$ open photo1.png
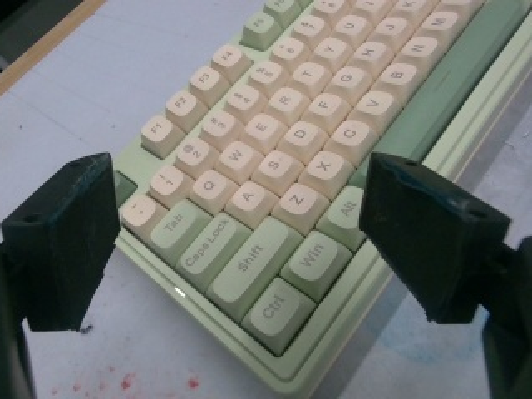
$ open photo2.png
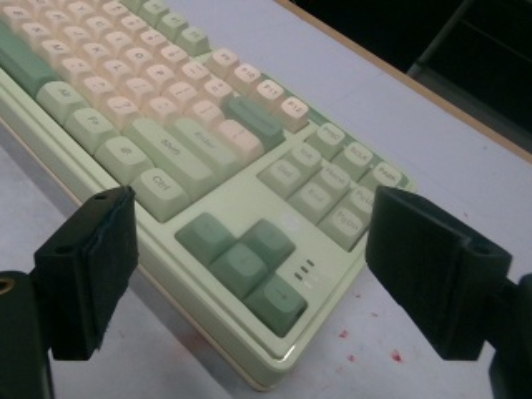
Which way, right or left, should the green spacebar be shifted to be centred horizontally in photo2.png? right
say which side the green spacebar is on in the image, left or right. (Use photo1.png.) right
